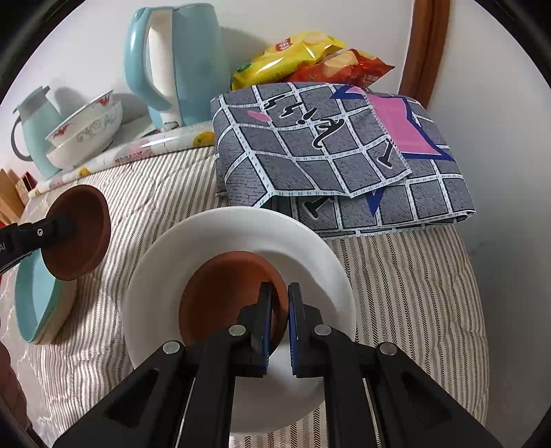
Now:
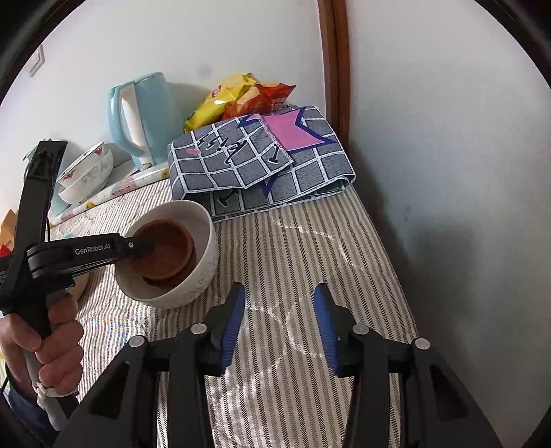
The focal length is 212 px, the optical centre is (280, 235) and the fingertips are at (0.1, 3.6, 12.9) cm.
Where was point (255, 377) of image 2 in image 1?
out of view
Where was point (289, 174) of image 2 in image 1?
[402, 188]
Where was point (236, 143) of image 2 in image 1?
[329, 119]
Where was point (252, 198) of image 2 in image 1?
[354, 212]
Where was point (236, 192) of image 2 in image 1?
[331, 199]
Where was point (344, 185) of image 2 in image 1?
[456, 220]
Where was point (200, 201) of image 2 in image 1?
[280, 203]
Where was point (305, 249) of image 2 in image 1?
[423, 302]
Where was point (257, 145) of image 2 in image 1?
[359, 132]
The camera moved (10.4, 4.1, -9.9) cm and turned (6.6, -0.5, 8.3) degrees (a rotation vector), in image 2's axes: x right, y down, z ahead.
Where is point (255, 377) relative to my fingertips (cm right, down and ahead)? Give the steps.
Same point in image 1: out of view, so can't triangulate
Depth by eye ≈ 15.8 cm
Right of the camera ≈ -2.2 cm
Down from the camera ≈ 12.7 cm
From the fingertips = (right, down, depth) - fingertips = (-2.2, 12.7, 15.8) - (0.1, 3.6, 12.9) = (-2.3, 9.1, 2.9) cm
If I closed now, would that point be between the fingertips? no
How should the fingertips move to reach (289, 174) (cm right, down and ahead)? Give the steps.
Same point in image 1: (402, 188)
Lens distortion: too large to triangulate
Depth by eye ≈ 28.4 cm
Right of the camera = (x - centre x) × depth / focal length = (289 - 280) × 28.4 / 212 = 1.2 cm
Down from the camera = (y - centre y) × depth / focal length = (174 - 235) × 28.4 / 212 = -8.2 cm
From the fingertips = (right, down, depth) - fingertips = (1.2, -8.2, 28.4) - (0.1, 3.6, 12.9) = (1.1, -11.8, 15.5) cm
If I closed now, would that point be between the fingertips? no
